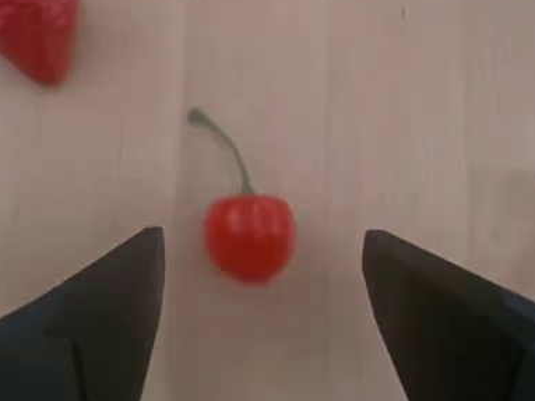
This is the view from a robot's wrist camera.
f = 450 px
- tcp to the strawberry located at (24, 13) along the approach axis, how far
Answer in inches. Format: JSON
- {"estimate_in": 1.2}
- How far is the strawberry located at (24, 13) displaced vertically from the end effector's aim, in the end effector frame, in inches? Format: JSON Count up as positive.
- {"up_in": 2.2}
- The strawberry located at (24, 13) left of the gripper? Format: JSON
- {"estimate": true}
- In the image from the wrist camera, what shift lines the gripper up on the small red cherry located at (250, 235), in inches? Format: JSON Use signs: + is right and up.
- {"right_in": -0.1, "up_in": 0.0}
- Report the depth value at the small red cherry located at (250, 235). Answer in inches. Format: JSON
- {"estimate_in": 4.7}
